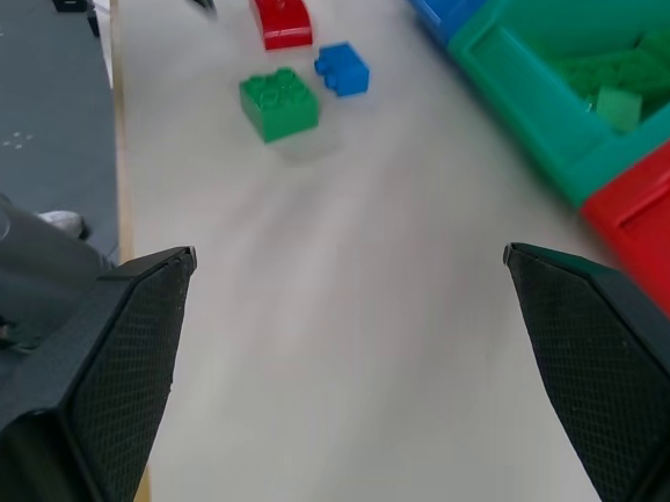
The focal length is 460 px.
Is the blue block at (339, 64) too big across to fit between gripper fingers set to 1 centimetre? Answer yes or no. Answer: Yes.
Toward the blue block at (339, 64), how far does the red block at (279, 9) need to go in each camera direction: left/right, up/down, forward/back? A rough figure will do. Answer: Right 4 centimetres, down 5 centimetres and back 3 centimetres.
